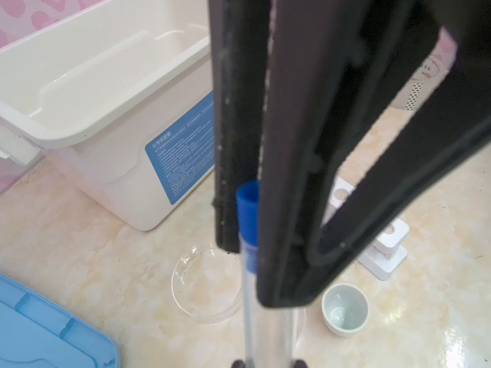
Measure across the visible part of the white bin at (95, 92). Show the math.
True size: about 28.4 cm
Opposite edges: (67, 18), (161, 220)
Size in the image = sqrt((161 - 67)^2 + (220 - 18)^2) = 223 px
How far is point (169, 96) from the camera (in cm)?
30.2
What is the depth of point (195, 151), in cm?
37.6
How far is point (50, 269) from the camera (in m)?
0.36
